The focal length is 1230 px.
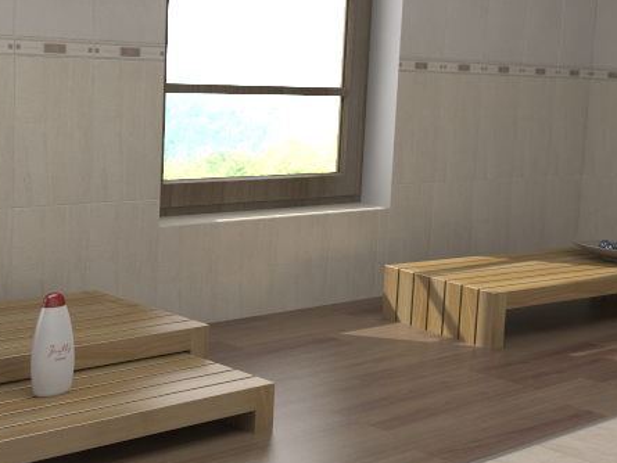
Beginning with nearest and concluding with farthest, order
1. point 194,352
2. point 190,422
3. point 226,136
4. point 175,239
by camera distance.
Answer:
point 190,422
point 194,352
point 175,239
point 226,136

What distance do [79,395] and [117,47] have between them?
150cm

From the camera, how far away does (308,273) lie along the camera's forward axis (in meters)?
5.19

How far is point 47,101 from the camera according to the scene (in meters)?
4.22

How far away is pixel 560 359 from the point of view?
4524 millimetres

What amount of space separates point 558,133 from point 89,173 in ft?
9.29

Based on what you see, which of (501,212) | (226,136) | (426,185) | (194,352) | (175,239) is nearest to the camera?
(194,352)

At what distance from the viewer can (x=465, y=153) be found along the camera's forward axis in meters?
5.80

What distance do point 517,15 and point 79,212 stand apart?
2581mm

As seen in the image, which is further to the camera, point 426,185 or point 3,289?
point 426,185

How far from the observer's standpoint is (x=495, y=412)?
150 inches

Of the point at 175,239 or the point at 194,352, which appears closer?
the point at 194,352

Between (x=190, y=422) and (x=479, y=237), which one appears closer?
(x=190, y=422)

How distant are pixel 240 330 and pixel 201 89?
0.96 meters

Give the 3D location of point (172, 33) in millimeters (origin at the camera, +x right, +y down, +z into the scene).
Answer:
(-517, -757, 4768)

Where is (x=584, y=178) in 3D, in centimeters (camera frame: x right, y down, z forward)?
(148, -29, 650)

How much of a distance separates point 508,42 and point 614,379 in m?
2.17

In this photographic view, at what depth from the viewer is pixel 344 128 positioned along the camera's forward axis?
5.46 m

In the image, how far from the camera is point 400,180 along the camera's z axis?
217 inches

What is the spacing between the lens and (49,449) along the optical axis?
10.0ft

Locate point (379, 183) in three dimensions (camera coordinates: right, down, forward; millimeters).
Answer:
(319, -215, 5522)

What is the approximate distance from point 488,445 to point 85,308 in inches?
54.7

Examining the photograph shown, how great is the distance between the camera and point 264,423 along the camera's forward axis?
11.6ft
